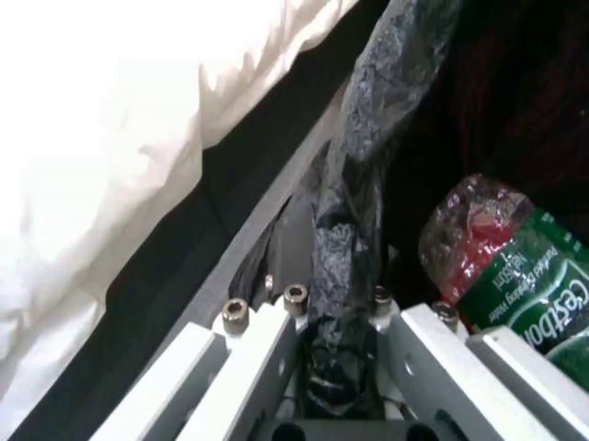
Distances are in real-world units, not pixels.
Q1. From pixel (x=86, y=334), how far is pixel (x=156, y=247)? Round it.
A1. roughly 0.11 m

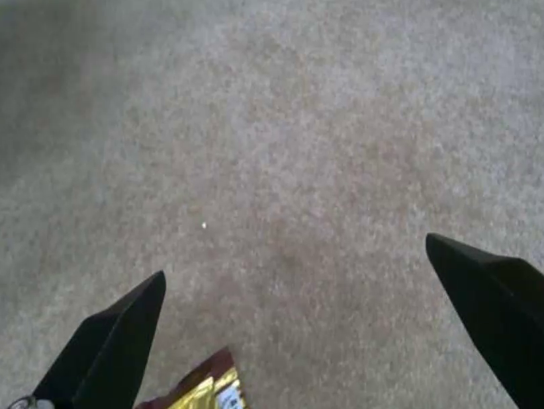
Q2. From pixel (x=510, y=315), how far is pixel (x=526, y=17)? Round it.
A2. roughly 0.41 m

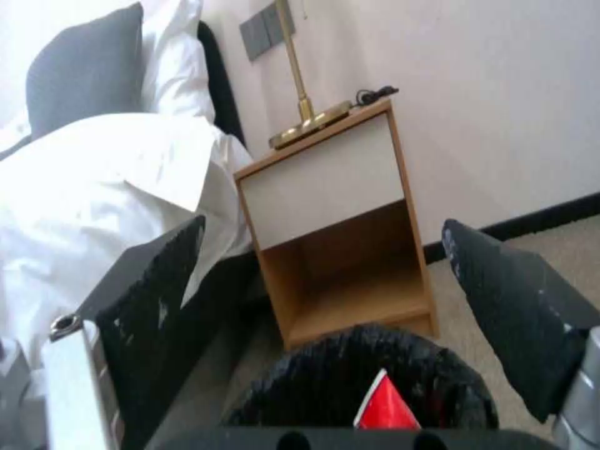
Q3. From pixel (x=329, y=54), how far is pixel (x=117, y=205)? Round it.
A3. roughly 0.71 m

